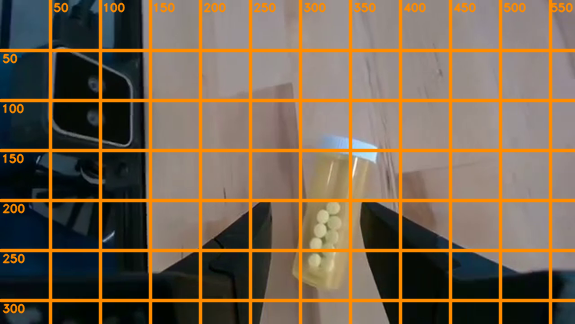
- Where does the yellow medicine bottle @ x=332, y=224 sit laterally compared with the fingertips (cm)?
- right by 0.7 cm
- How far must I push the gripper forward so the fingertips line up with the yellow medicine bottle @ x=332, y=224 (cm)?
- 2.2 cm
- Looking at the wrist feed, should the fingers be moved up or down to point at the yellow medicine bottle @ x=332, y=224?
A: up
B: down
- B
